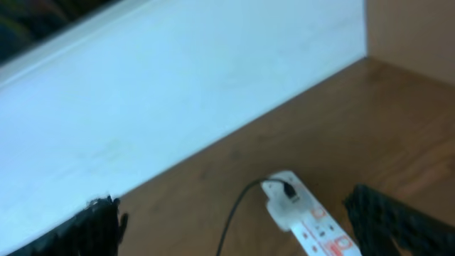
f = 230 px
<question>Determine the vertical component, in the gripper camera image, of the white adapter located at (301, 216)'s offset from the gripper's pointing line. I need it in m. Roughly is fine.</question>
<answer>0.21 down</answer>
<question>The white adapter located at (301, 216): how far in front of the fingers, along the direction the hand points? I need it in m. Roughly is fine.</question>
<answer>0.20</answer>
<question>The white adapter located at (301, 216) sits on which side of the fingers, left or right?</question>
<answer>right</answer>
